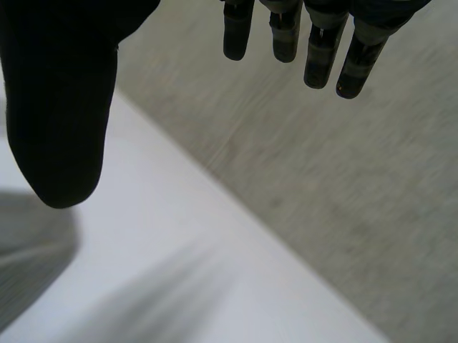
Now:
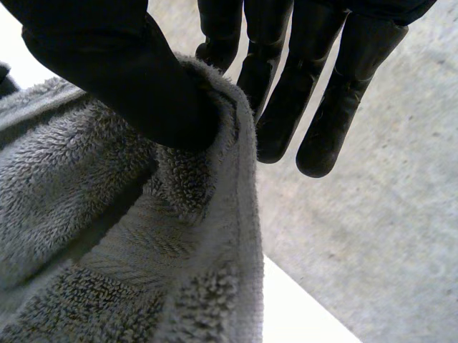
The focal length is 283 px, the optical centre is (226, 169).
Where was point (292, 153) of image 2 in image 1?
hidden
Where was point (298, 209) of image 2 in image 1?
[319, 203]
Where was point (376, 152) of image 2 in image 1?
[401, 149]
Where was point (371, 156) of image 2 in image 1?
[396, 152]
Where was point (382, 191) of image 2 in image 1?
[405, 189]
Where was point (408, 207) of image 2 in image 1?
[431, 205]
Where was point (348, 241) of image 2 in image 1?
[367, 236]
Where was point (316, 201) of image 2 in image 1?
[337, 196]
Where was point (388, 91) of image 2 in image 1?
[417, 86]
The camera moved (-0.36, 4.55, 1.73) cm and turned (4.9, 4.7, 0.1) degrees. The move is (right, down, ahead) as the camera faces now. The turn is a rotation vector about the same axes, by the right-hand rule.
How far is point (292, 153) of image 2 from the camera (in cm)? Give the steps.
In image 1: hidden, so can't triangulate
Depth by eye ≈ 67.1 cm
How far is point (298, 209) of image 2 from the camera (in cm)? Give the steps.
In image 1: (319, 203)
Lens distortion: small
With the camera's turn undone = (319, 203) rotated by (-4.9, -4.7, -0.1) degrees = (295, 227)
Parallax in y = 227 − 209 = 18 px
Pixels from centre = 227 − 169 = 58 px
Depth = (focal length × move down − pixels from centre × move ahead) ÷ parallax = (283 × 4.55 − 58 × 1.73) ÷ 18 = (1287.65 − 100.34) ÷ 18 = 1187.31 ÷ 18 = 66.0 cm
